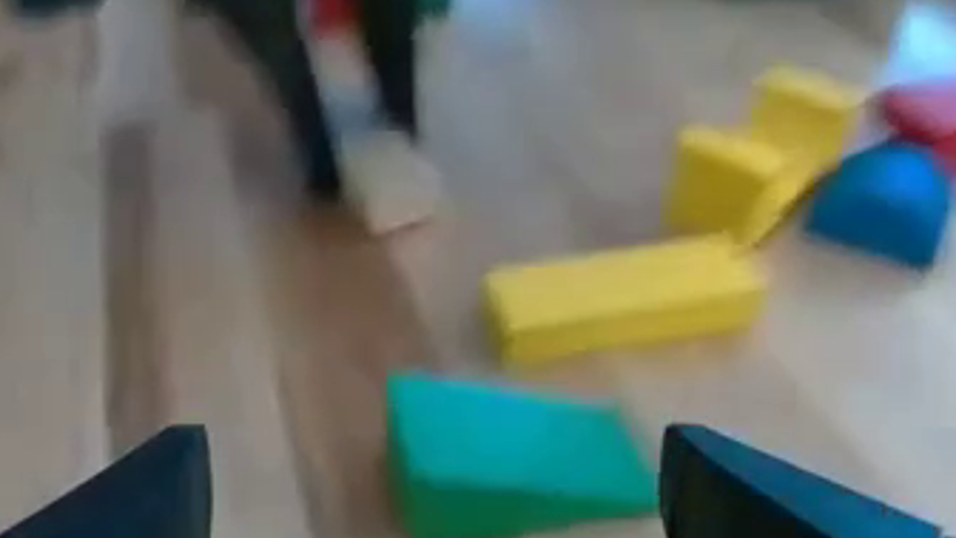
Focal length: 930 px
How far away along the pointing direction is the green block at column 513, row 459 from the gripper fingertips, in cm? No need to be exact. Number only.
8
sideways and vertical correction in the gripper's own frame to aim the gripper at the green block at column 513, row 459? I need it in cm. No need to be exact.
2 right / 5 down
